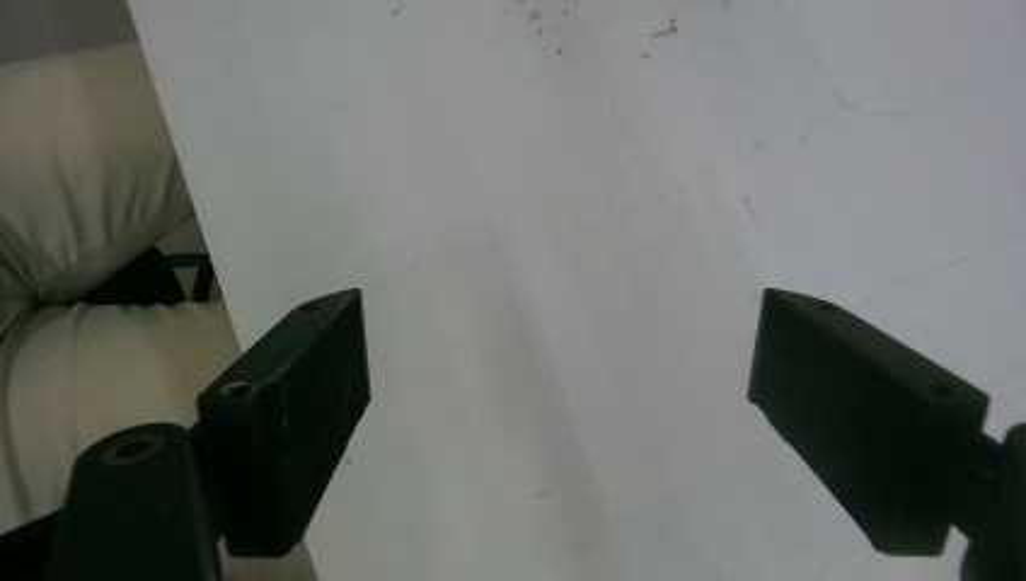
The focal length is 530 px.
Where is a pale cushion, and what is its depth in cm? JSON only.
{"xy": [95, 197], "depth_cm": 41.1}
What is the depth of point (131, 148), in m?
0.41
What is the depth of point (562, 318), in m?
0.23
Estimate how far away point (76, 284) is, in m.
0.44
